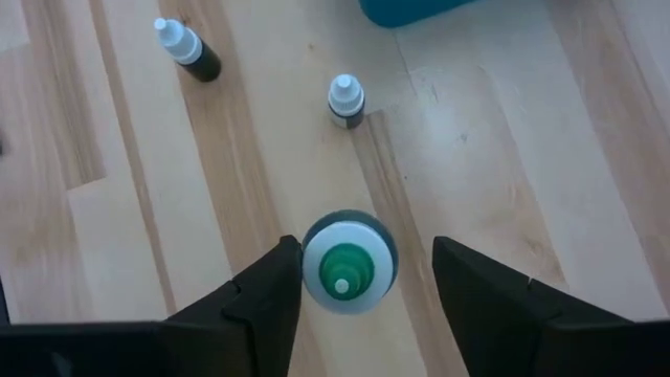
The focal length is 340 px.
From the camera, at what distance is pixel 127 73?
0.21m

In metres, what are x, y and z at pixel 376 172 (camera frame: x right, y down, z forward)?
(0.023, -0.011, 0.198)

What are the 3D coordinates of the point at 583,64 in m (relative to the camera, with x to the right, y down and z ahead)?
(0.142, -0.073, 0.194)

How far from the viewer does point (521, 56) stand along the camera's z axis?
0.20 metres

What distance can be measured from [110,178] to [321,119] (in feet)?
0.45

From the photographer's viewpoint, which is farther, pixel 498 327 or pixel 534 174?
pixel 534 174

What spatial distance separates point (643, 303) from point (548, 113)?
11.5 cm

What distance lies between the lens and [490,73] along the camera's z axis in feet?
0.65

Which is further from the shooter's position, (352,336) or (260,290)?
(352,336)

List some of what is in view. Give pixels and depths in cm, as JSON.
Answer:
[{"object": "green-capped bottle", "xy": [348, 263], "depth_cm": 9.7}]

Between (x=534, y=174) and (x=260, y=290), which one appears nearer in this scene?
(x=260, y=290)

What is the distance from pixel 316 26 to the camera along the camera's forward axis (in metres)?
0.21

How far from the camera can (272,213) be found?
20.1 cm

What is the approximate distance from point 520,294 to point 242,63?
0.647 feet

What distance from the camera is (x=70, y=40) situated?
8.60 inches

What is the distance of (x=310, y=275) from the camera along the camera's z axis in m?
0.10

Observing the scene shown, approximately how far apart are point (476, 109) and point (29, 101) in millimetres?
280

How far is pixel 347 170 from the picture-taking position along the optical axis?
0.20m
